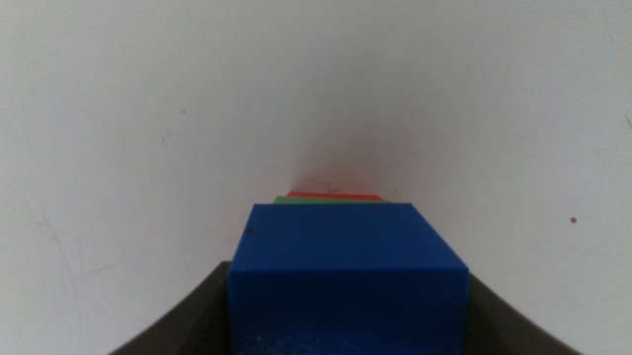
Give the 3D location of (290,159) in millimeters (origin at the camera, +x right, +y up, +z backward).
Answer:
(-13, 9, -236)

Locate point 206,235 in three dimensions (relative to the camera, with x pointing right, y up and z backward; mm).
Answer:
(-58, -31, -237)

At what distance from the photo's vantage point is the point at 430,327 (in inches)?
3.90

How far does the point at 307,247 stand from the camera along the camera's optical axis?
110mm

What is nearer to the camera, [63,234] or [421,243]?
[421,243]

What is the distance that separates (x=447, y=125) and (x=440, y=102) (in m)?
0.013

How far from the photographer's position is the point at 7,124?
0.228 m

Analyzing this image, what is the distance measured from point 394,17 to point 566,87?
0.097 metres

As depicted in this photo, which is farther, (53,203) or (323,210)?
(53,203)

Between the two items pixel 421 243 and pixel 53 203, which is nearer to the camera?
pixel 421 243

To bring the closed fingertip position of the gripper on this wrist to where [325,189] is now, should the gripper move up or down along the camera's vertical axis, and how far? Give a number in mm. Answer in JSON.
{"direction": "up", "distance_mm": 25}

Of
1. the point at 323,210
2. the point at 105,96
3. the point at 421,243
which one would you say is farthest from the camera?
the point at 105,96

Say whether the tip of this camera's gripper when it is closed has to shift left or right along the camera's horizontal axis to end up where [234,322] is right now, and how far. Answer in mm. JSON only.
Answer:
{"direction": "left", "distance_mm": 24}

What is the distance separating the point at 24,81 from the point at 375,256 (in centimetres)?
21.5

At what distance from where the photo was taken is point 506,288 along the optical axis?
24.0 cm

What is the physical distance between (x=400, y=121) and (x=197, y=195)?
0.371ft

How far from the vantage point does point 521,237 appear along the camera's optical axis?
23.9 cm

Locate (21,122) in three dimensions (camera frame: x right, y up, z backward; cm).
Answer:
(-15.0, 2.8, -22.8)

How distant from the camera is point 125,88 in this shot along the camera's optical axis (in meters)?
0.230

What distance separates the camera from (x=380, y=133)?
23.4 cm

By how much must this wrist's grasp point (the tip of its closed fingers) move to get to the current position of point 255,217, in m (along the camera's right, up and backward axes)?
(-0.025, 0.020, -0.014)

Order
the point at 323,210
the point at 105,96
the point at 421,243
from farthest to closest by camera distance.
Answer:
the point at 105,96, the point at 323,210, the point at 421,243

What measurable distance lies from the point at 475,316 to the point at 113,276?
198 millimetres

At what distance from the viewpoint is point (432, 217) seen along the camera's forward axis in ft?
0.775

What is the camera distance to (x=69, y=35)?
228mm

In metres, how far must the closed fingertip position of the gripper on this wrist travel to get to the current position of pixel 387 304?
0.023

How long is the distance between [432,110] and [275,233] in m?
0.142
